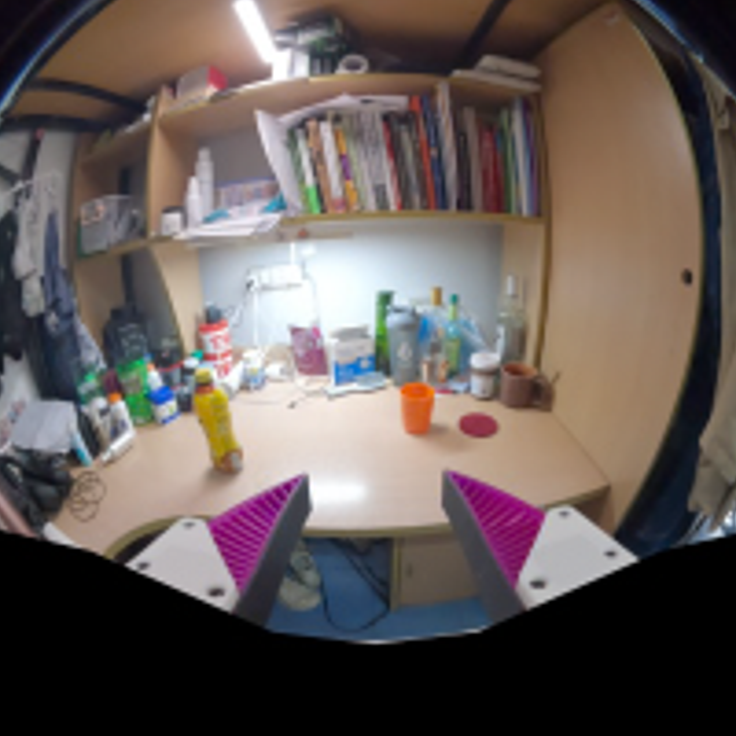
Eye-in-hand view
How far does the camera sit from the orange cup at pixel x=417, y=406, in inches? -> 26.3 in
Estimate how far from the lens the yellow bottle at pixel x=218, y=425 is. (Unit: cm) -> 53.0 cm
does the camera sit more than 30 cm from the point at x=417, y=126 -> Yes
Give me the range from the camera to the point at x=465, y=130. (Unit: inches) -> 23.3 in
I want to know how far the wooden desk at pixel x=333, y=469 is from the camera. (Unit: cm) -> 60.0 cm
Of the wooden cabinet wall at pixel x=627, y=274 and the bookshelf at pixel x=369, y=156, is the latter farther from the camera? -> Yes
